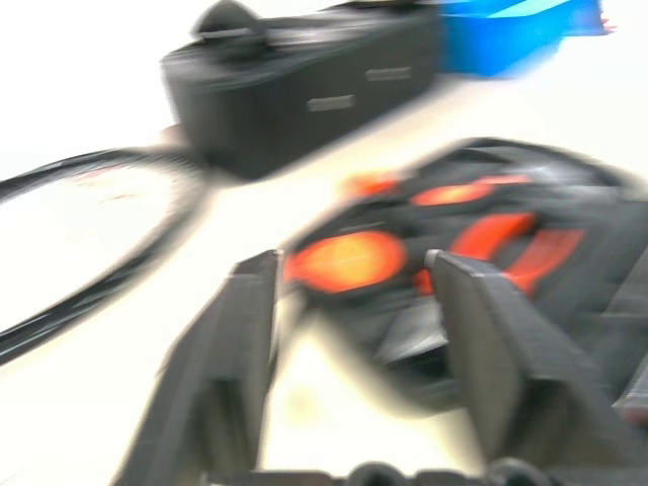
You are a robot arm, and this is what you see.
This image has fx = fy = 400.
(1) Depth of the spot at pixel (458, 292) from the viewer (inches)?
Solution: 3.6 in from the camera.
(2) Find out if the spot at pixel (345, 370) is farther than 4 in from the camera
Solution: Yes
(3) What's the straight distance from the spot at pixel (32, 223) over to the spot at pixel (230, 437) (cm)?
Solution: Just about 39.2 cm.
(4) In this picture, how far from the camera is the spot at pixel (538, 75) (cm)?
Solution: About 56.0 cm from the camera.
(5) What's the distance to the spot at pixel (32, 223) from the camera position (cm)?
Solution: Close to 36.9 cm.
